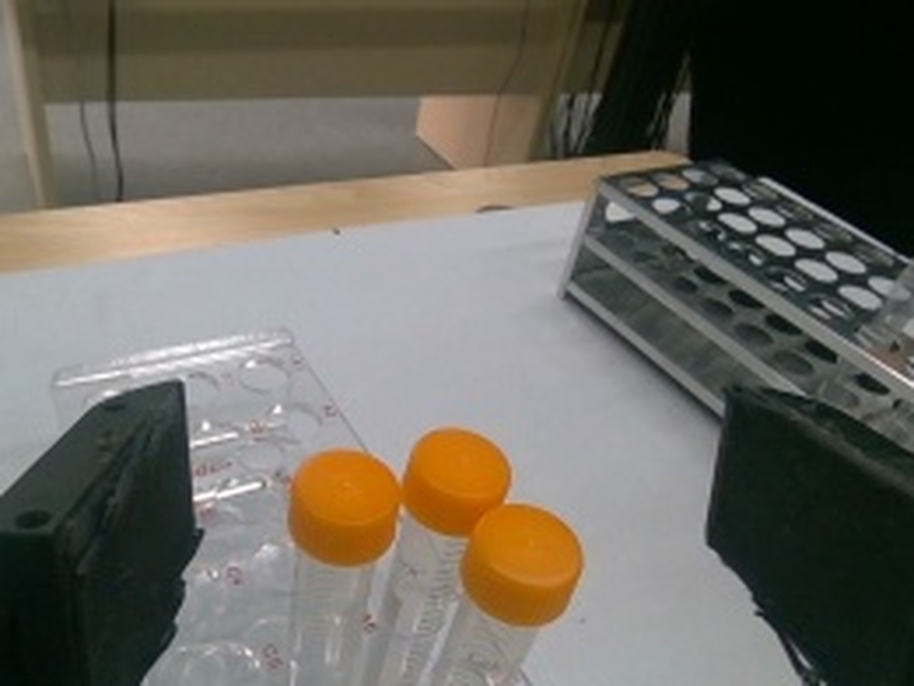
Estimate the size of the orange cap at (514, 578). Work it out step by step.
Physical size ~ 2.2 cm
Edge pixels: (495, 617), (548, 511)
Size in pixels = sqrt((548 - 495)**2 + (617 - 511)**2) = 119 px
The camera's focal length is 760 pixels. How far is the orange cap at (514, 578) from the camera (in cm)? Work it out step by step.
Depth = focal length * physical size / size in pixels = 760 * 2.2 / 119 = 14.1 cm
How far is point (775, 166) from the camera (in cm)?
128.9
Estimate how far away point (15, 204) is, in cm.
176.8
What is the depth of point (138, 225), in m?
0.474
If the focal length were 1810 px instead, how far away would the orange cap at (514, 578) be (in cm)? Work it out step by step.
Depth = focal length * physical size / size in pixels = 1810 * 2.2 / 119 = 33.5 cm
